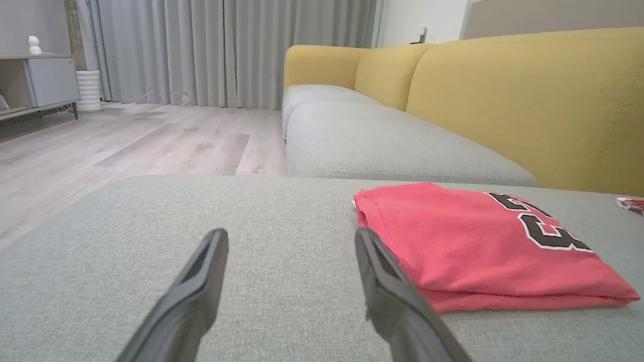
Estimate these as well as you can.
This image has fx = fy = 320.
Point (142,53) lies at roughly 322.4 cm from the camera.
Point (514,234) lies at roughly 28.1 cm from the camera.
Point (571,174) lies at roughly 74.4 cm from the camera.
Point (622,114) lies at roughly 67.5 cm from the camera.
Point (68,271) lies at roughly 23.5 cm from the camera.
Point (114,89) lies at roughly 327.4 cm from the camera.
